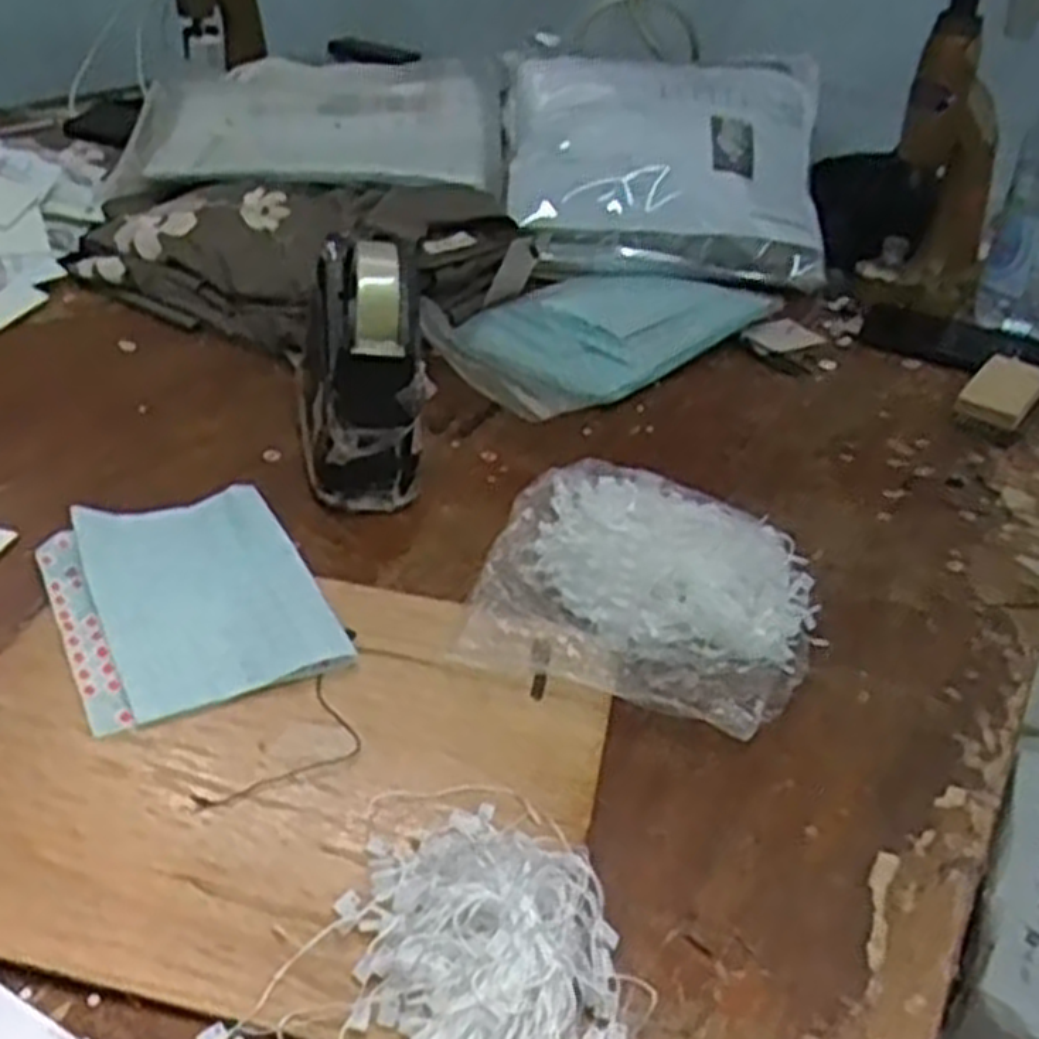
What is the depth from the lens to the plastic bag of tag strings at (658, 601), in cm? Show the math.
Edges: (488, 553), (812, 641)
Real size across the view ~ 18.1 cm
Apparent size = sqrt((812 - 488)**2 + (641 - 553)**2) = 336 px
Focal length ~ 1100 px
Distance = focal length * real size / apparent size = 1100 * 18.1 / 336 = 59.3 cm
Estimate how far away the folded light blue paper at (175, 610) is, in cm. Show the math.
Edges: (64, 651), (314, 576)
Real size across the view ~ 13.4 cm
Apparent size = sqrt((314 - 64)**2 + (651 - 576)**2) = 261 px
Distance = focal length * real size / apparent size = 1100 * 13.4 / 261 = 56.5 cm
